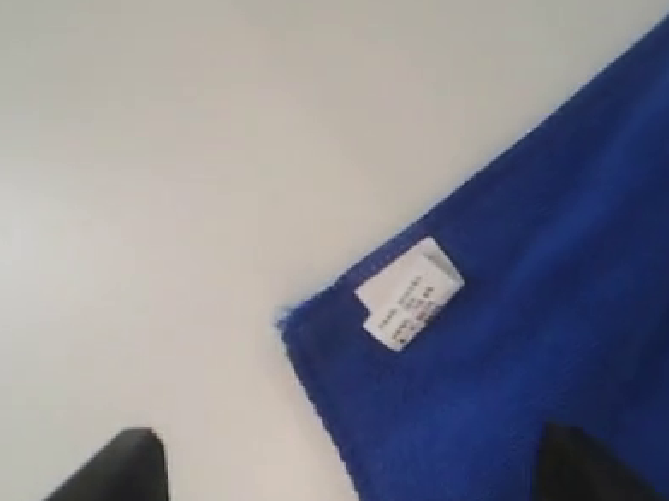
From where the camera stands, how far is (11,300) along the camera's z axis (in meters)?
0.32

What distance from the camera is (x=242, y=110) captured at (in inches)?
11.69

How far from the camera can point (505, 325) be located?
9.96 inches

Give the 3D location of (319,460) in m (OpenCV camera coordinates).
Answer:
(-0.005, 0.070, 0.279)

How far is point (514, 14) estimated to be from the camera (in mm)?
268

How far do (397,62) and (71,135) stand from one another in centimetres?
12.8

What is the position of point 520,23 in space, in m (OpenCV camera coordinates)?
(0.059, -0.072, 0.267)

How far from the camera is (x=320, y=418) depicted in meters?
0.28

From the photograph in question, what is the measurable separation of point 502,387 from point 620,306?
0.04 m

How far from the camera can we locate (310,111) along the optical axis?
28.8cm

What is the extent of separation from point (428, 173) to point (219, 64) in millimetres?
88

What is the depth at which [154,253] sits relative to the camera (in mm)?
304

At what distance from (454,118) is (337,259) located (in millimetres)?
59

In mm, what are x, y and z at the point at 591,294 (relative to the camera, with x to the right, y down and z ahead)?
(75, 13, 247)

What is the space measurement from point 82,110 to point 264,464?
0.484 ft

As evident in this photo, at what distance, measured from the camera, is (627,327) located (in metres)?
0.24

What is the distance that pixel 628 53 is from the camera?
9.82 inches

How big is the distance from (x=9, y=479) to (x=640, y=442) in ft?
0.73
